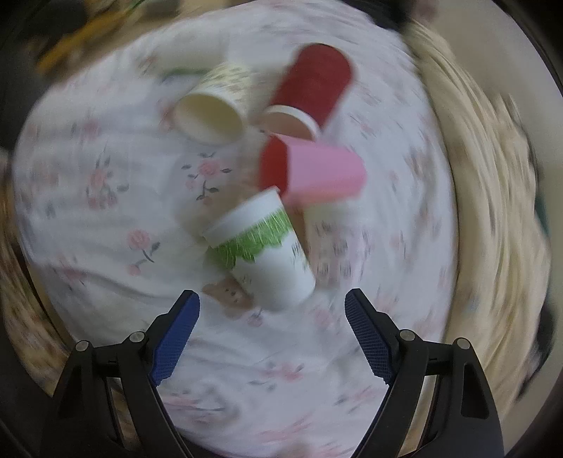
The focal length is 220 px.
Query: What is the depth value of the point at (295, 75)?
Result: 0.186 m.
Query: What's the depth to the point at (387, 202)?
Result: 0.256 m.
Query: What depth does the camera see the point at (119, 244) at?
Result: 0.160 m.
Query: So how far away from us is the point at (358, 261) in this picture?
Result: 0.167 m.
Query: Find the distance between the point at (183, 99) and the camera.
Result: 0.146 m.
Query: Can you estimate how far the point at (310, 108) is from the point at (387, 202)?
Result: 0.161 m.
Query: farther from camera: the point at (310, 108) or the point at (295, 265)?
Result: The point at (310, 108).
